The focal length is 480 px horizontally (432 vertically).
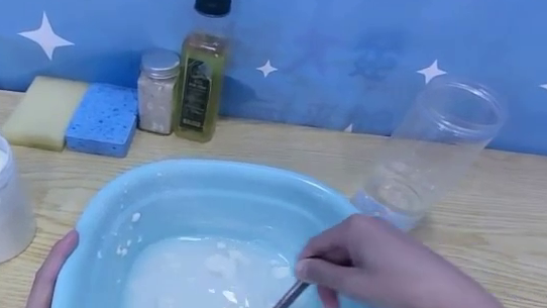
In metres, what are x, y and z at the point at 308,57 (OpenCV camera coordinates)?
(0.037, -0.119, 0.545)

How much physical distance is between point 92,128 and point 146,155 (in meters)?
0.069

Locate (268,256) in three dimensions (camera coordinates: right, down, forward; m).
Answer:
(-0.005, 0.111, 0.461)

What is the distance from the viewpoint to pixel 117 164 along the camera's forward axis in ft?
1.705

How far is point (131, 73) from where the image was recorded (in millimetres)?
550

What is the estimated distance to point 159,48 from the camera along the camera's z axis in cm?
51.5

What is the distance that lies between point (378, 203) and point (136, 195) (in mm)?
272

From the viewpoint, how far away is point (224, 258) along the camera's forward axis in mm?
451

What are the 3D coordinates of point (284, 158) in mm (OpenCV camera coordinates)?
(13, 6, 576)

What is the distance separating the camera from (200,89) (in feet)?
1.670

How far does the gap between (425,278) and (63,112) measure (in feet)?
1.429

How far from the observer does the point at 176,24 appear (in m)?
0.499

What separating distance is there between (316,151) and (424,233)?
0.527 feet

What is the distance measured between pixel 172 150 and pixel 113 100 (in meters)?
0.102

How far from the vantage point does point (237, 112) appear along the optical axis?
603 mm

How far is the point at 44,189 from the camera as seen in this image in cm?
47.2

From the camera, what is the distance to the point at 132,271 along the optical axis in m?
0.414
